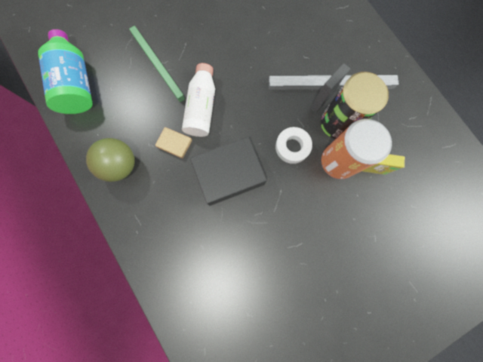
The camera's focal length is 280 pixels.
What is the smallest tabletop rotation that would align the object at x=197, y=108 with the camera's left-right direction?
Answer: 83 deg.
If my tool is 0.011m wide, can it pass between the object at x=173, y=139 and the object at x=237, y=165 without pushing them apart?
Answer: Yes.
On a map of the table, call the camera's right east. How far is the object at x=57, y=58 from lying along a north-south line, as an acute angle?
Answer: 18 deg.
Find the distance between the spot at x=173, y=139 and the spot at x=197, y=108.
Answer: 0.073m.
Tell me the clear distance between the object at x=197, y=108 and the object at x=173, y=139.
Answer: 0.005m.
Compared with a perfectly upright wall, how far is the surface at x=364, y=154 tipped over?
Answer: 89 deg.
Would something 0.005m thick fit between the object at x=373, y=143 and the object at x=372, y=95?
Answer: Yes.
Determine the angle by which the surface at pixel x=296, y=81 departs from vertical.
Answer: 89 deg.
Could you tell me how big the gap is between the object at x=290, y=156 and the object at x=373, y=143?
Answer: 0.025m.
